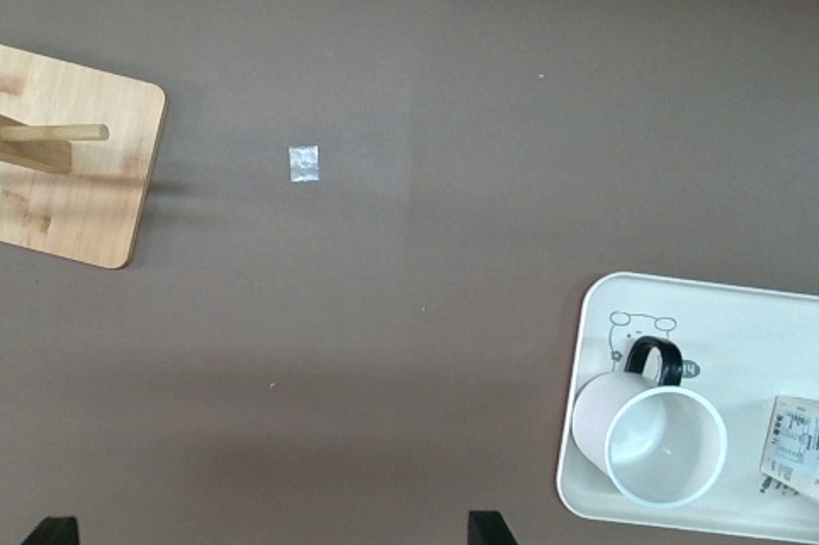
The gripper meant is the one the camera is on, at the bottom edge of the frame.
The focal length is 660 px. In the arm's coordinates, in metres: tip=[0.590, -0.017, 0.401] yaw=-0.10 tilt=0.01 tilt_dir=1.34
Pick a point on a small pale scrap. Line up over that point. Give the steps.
Small pale scrap: pixel (301, 155)
Where the gripper would land: (307, 317)
Gap right in the image ≈ -0.001 m
Gap up in the image ≈ 0.140 m
Image right, in the arm's axes = (cos(yaw), sin(yaw)) = (cos(-0.10), sin(-0.10)) = (0.995, -0.100)
Image up, in the arm's axes = (-sin(yaw), cos(yaw)) = (0.100, 0.995)
Move = gap right × image right + gap up × image up = -0.001 × (0.995, -0.100) + 0.140 × (0.100, 0.995) = (0.013, 0.139) m
Goal = tip + move = (0.590, -0.017) + (0.013, 0.139) = (0.603, 0.122) m
Length of the move = √(0.013² + 0.139²) = 0.140 m
Lined up to begin with (within 0.02 m)? 0.140 ≥ 0.02, so no
